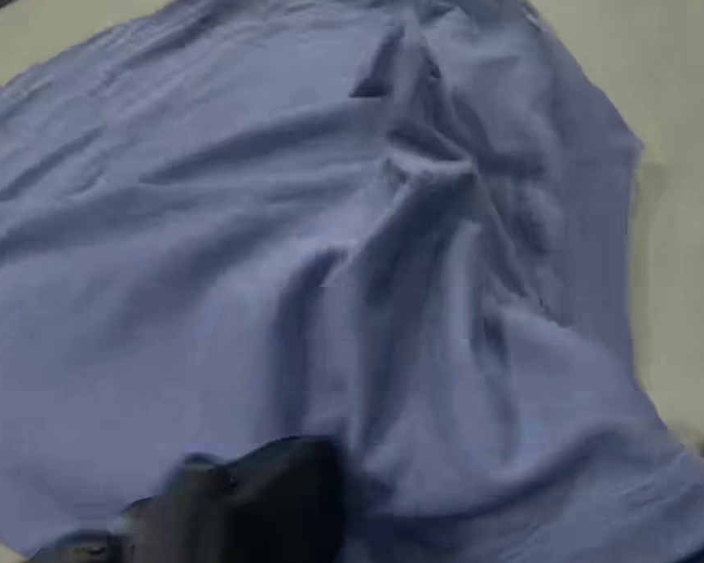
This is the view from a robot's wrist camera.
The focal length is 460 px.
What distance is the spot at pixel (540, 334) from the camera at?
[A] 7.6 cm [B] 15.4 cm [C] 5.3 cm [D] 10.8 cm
[D] 10.8 cm
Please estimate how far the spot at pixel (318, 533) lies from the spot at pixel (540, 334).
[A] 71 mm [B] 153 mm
[A] 71 mm
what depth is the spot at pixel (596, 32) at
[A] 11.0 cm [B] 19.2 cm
[B] 19.2 cm
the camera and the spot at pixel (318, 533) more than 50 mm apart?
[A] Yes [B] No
[A] Yes
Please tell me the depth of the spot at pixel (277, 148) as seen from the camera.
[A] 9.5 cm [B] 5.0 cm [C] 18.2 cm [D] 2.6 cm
[C] 18.2 cm
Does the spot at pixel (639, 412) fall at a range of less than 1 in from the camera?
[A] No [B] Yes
[A] No
